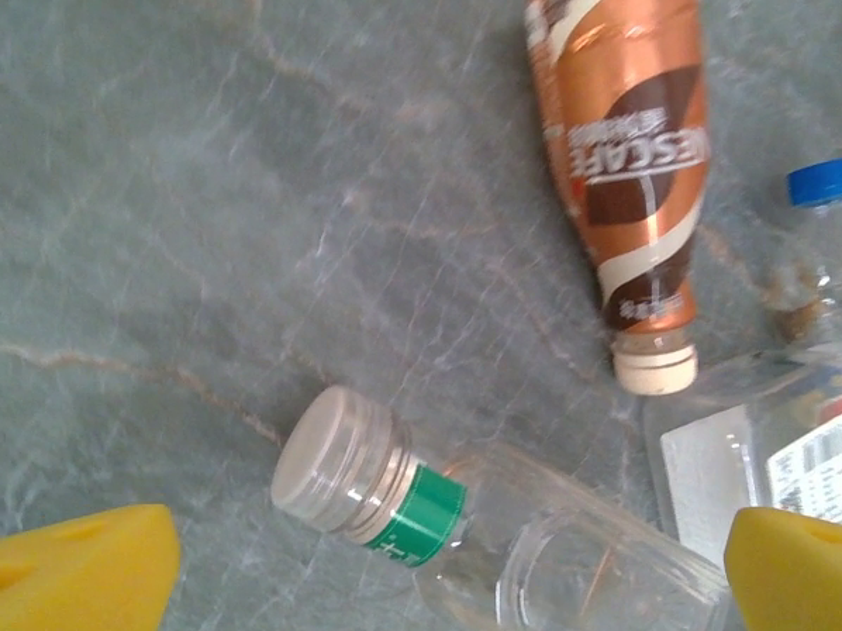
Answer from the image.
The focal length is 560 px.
what's the in-plane offset to the orange-brown bottle at [617, 58] from the tool tip's line
Right: 5.4 centimetres, up: 7.3 centimetres.

how far do the fingers have to go forward to get to the orange-brown bottle at [617, 58]
About 13.6 centimetres.

